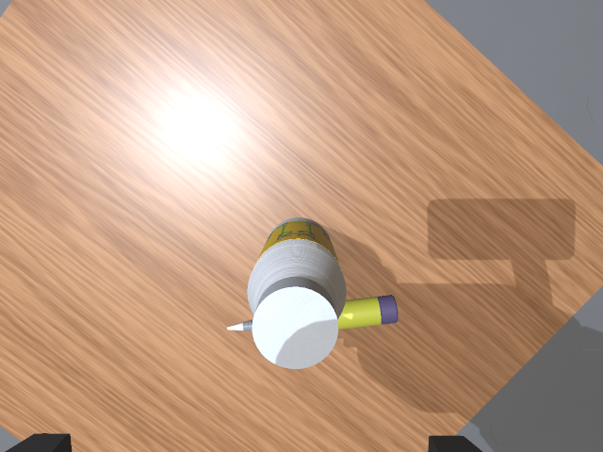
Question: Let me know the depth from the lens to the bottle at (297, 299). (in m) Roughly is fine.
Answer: 0.14

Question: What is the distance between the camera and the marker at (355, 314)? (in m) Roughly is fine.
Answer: 0.26

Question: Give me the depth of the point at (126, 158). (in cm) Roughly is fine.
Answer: 26

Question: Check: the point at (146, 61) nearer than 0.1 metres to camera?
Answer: no

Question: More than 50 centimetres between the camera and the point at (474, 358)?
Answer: no

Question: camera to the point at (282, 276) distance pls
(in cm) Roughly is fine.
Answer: 16

